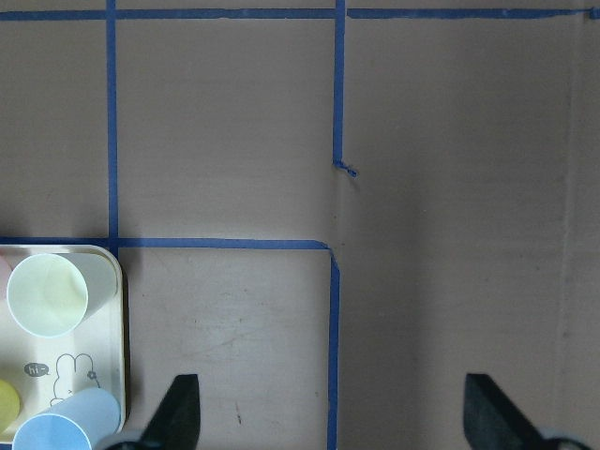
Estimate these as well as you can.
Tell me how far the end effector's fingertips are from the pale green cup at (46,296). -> About 39.3 centimeters.
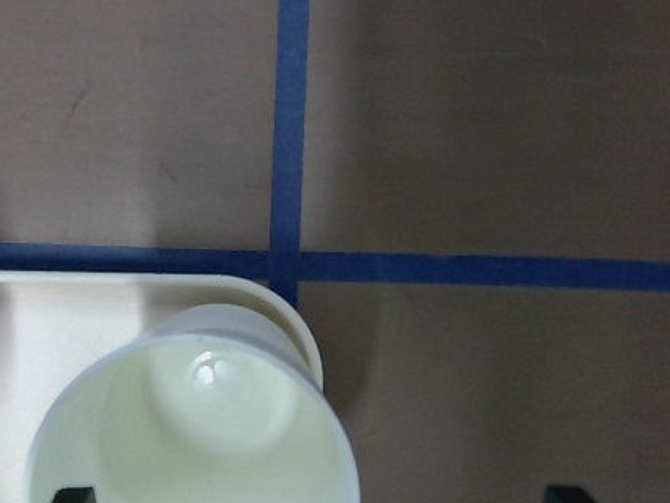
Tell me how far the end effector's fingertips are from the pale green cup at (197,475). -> About 9.8 centimeters.
